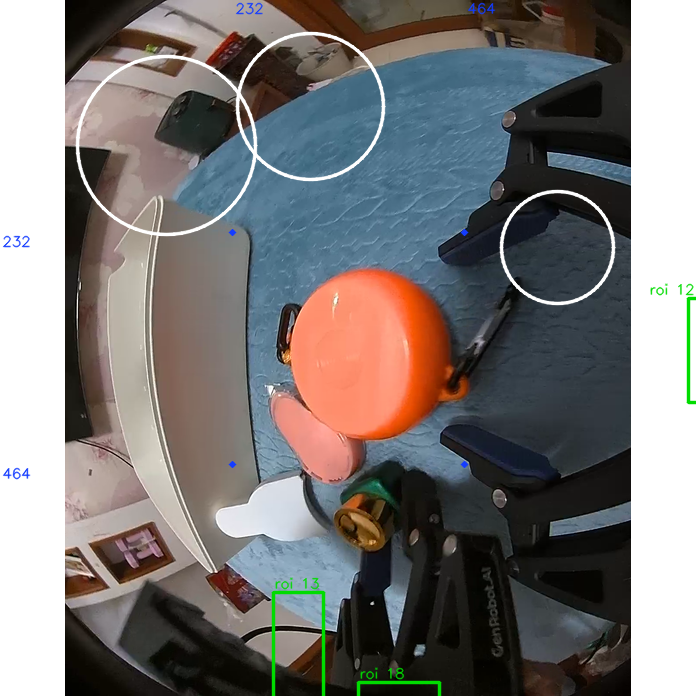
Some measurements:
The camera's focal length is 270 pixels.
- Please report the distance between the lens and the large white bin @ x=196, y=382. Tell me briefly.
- Depth: 14.7 centimetres.
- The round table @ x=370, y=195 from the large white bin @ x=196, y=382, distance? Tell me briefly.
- Roughly 15.7 centimetres in a straight line.
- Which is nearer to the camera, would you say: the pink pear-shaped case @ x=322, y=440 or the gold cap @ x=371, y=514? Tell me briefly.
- the gold cap
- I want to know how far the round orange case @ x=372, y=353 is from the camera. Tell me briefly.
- Looks like 9.9 centimetres.
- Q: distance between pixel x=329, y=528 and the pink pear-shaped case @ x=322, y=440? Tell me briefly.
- Roughly 8.8 centimetres.
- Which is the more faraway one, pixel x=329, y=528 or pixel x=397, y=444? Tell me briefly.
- Pixel x=329, y=528, I'd say.
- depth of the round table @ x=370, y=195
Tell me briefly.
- 13.4 centimetres or so.
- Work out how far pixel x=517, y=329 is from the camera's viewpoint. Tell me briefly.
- It's roughly 10.7 centimetres from the lens.
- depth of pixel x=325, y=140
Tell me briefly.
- I'd say 14.3 centimetres.
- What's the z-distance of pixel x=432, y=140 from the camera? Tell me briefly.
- Approximately 11.3 centimetres.
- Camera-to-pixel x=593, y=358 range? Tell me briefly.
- About 9.0 centimetres.
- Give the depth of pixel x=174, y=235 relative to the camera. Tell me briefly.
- 11.8 centimetres, roughly.
